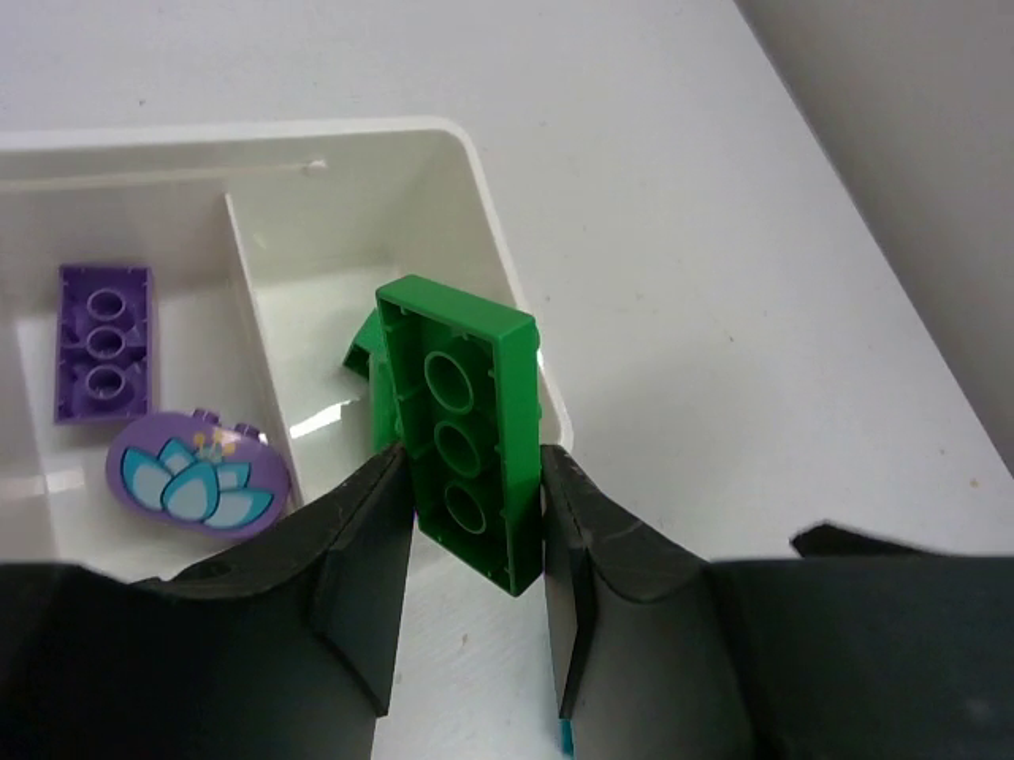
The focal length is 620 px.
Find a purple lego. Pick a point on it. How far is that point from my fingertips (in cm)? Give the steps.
Where the fingertips would meet: pixel (485, 456), depth ≈ 14.9 cm
Purple lego: pixel (103, 339), depth ≈ 23.9 cm
Forward = object depth − fingertip depth = 23.9 − 14.9 = 9.0 cm
Right of the fingertips ≈ -15.3 cm
Down from the fingertips ≈ -3.5 cm
Distance = √(forward² + right² + down²) = √(9.0² + (-15.3)² + (-3.5)²) = 18.1 cm
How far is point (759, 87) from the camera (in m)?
0.469
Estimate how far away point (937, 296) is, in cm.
47.9
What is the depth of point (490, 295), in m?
0.240
